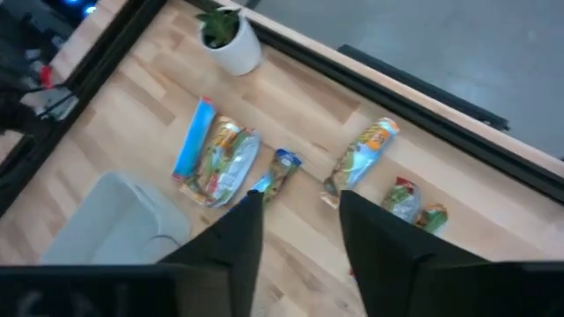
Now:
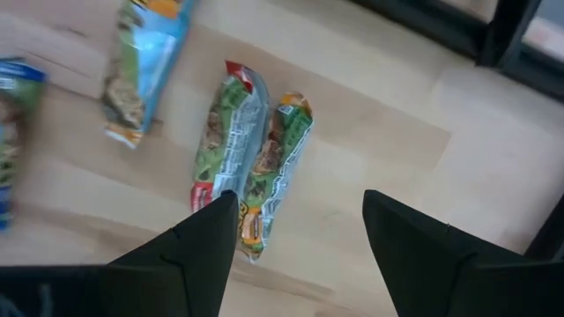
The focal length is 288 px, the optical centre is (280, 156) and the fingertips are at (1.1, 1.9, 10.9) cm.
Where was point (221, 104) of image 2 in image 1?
[392, 197]
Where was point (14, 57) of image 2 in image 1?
[292, 152]
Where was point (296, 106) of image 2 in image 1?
[437, 210]
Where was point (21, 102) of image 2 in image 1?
[288, 172]
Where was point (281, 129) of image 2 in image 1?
[425, 220]
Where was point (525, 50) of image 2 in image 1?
out of view
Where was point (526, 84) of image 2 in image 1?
out of view
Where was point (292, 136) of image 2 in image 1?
[432, 225]
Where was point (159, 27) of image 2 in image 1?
[366, 153]
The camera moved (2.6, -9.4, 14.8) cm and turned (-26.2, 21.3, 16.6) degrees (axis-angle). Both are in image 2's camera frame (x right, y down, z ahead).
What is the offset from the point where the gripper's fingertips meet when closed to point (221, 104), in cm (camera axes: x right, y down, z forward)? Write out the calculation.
Match in image 1: (392, 197)
Lens distortion: small
Without the rotation = (392, 197) rotated by (26.2, -21.3, -16.6) degrees = (270, 45)
Parallax in y = 45 - 104 = -59 px
Pixels from centre = 45 - 156 = -111 px
Depth = (focal length · move down - pixels from centre · move ahead) / parallax = (288 · (-9.4) - (-111) · 14.8) / (-59) = (-2707.2 - (-1642.8)) / (-59) = -1064.4 / (-59) = 18.0 cm
Right of the camera = (x - centre x) · depth / focal length = (221 - 280) · 18.0 / 288 = -3.7 cm
Down from the camera = (y - centre y) · depth / focal length = (104 - 156) · 18.0 / 288 = -3.2 cm
From the fingertips = (right, down, depth) - fingertips = (-3.7, -3.2, 18.0) - (1.1, 1.9, 10.9) = (-4.8, -5.1, 7.1) cm
Between the fingers? no
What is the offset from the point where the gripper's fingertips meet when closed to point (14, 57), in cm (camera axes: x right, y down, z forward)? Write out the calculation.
Match in image 1: (292, 152)
Lens distortion: small
Without the rotation = (292, 152) rotated by (26.2, -21.3, -16.6) degrees = (151, 19)
Parallax in x = 151 - 14 = 137 px
Pixels from centre = 151 - 280 = -129 px
Depth = (focal length · move right - pixels from centre · move ahead) / parallax = (288 · 2.6 - (-129) · 14.8) / 137 = (748.8 - (-1909.2)) / 137 = 2658 / 137 = 19.4 cm
Right of the camera ≈ -18.1 cm
Down from the camera ≈ -6.7 cm
From the fingertips = (right, down, depth) - fingertips = (-18.1, -6.7, 19.4) - (1.1, 1.9, 10.9) = (-19.2, -8.6, 8.5) cm
Between the fingers? no
